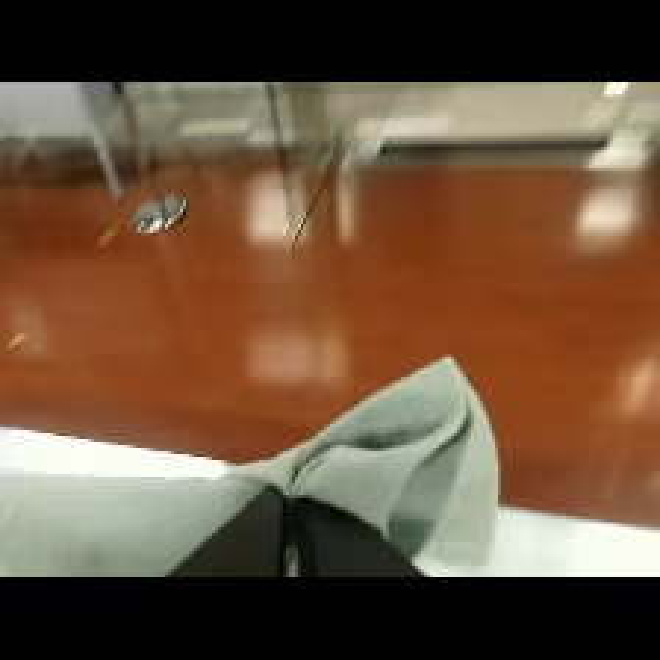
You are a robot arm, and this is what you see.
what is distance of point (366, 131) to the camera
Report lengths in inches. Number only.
42.1
